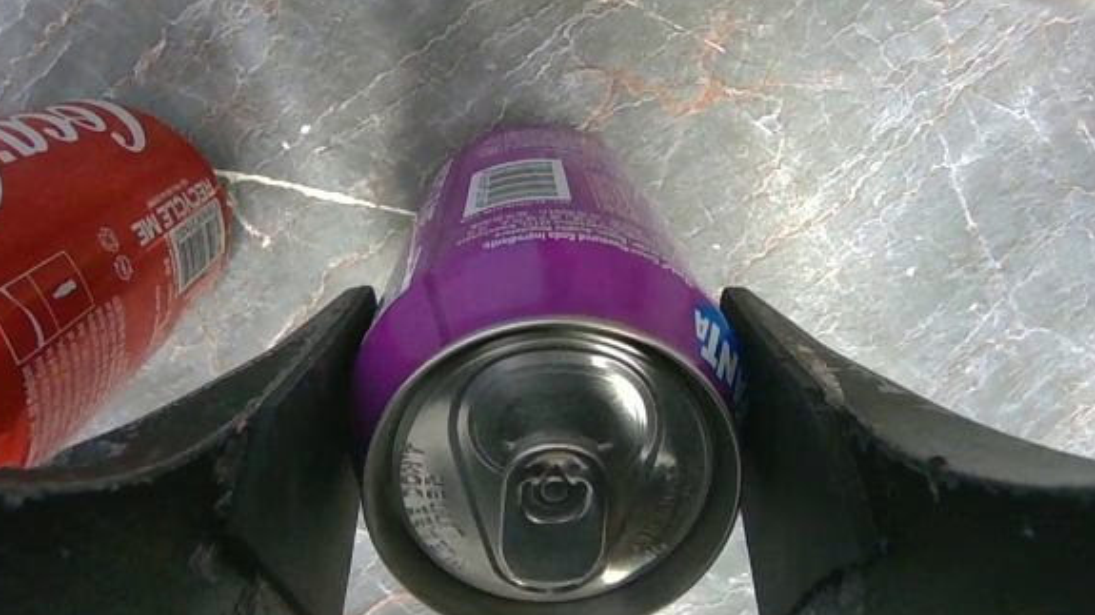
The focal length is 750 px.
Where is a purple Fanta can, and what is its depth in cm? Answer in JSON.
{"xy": [549, 387], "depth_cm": 10.1}
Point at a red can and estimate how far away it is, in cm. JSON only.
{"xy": [84, 216], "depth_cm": 14.1}
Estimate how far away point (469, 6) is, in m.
0.20
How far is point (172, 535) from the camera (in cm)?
6.4
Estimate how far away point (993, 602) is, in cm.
5.8
